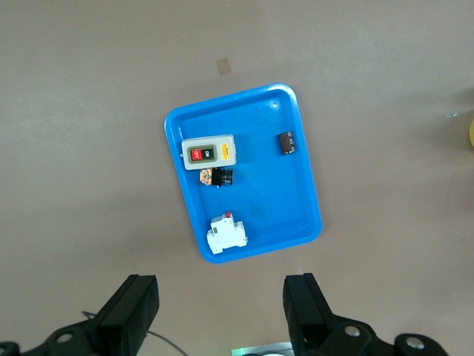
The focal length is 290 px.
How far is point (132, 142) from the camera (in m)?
0.596
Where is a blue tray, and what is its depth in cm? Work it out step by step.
Pixel: (270, 196)
Endpoints: (225, 95), (265, 252)
Apparent size = √((265 - 225)² + (252 - 95)²) = 162 px
Actual size ≈ 33.2 cm
Distance = focal length · actual size / apparent size = 290 · 33.2 / 162 = 59.4 cm
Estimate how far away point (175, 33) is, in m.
0.557
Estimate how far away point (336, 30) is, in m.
0.558
